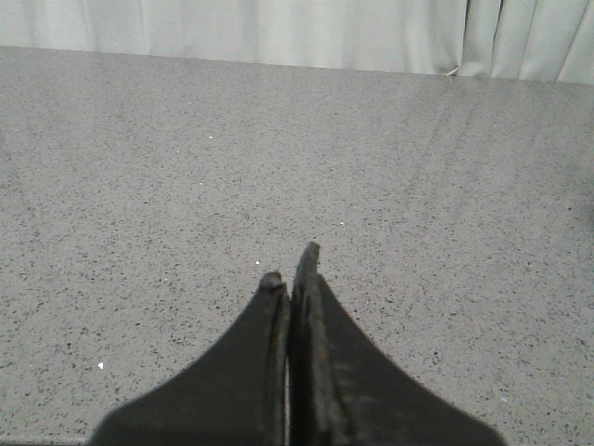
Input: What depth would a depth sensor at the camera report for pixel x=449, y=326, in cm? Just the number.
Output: 33.6
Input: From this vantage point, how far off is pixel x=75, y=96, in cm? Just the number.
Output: 62.3
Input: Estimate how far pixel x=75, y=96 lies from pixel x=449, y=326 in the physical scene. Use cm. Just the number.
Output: 55.5
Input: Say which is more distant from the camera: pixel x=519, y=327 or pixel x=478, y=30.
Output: pixel x=478, y=30
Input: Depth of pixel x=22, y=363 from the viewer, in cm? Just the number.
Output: 28.8
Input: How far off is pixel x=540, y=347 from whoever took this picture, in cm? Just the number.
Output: 32.6
